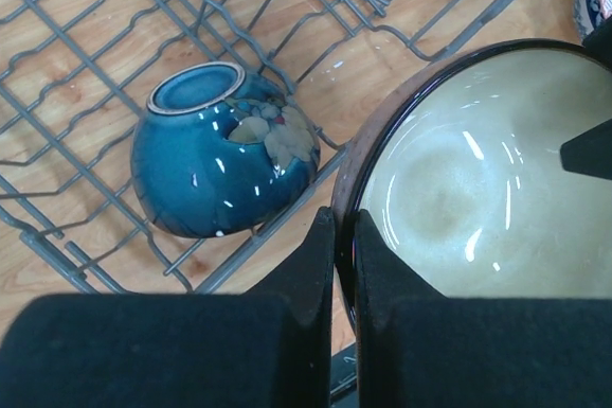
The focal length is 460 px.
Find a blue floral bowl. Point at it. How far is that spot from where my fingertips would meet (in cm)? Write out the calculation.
Where the fingertips would meet: at (345, 215), depth ≈ 14.9 cm
Blue floral bowl: at (226, 153), depth ≈ 24.9 cm
Forward = object depth − fingertip depth = 24.9 − 14.9 = 10.0 cm
Right of the fingertips ≈ -6.6 cm
Down from the fingertips ≈ -2.1 cm
Distance = √(forward² + right² + down²) = √(10.0² + (-6.6)² + (-2.1)²) = 12.2 cm
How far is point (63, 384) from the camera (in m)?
0.03
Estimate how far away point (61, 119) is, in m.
0.34
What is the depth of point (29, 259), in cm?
32.6
